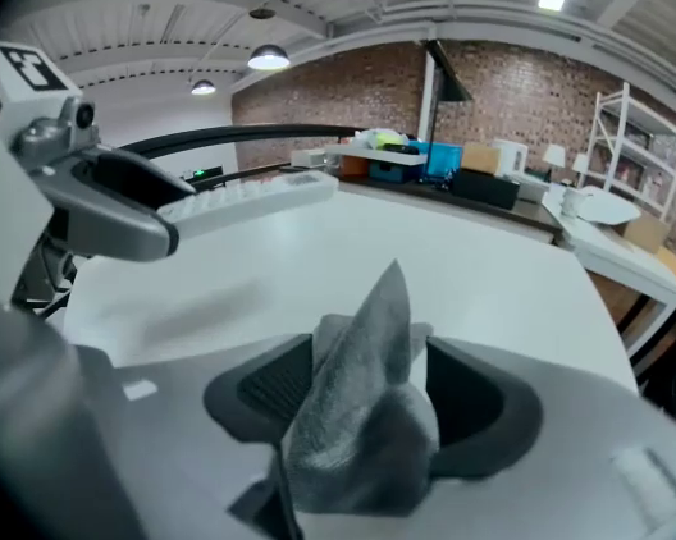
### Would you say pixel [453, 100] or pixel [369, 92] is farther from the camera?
pixel [369, 92]

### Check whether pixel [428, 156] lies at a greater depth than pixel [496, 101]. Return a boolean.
false

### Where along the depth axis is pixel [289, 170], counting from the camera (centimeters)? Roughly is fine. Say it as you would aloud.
eighty-six centimetres

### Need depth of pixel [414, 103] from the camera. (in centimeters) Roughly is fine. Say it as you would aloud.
one hundred seventy-nine centimetres

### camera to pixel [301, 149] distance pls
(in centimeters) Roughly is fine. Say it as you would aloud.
three hundred thirty-four centimetres

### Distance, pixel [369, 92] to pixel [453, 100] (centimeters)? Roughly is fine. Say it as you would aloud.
two hundred fifty centimetres

